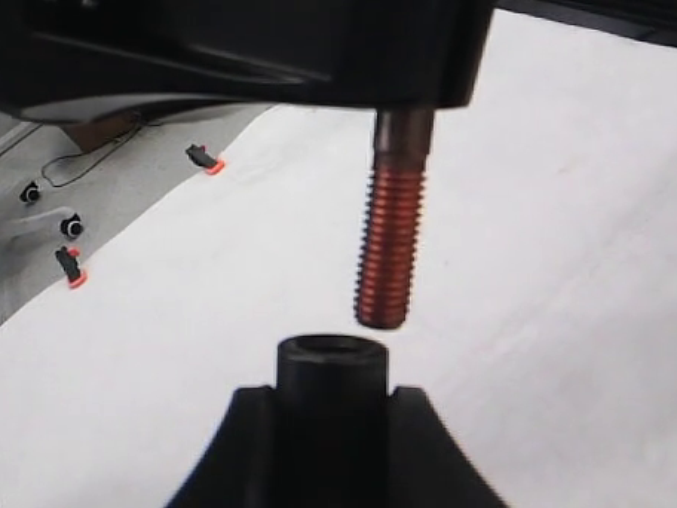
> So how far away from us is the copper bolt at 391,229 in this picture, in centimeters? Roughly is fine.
12 centimeters.
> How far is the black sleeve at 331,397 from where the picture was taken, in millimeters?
The camera is 107 millimeters from the black sleeve at 331,397.
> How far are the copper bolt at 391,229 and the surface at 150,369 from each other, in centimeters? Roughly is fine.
I get 50 centimeters.
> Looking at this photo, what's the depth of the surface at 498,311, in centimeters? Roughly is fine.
Its depth is about 48 centimeters.
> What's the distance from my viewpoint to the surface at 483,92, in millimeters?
Maybe 637 millimeters.
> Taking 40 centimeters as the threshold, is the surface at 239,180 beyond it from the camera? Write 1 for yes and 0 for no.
1
